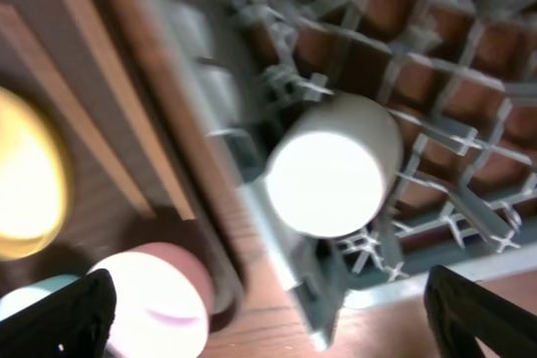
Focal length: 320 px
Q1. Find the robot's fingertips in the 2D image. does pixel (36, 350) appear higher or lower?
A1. lower

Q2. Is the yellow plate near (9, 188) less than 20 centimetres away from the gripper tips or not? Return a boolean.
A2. false

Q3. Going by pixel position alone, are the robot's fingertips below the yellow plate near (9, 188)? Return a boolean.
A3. true

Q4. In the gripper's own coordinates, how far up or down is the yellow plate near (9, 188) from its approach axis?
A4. down by 8.5 centimetres

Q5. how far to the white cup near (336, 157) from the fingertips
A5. 8.0 centimetres

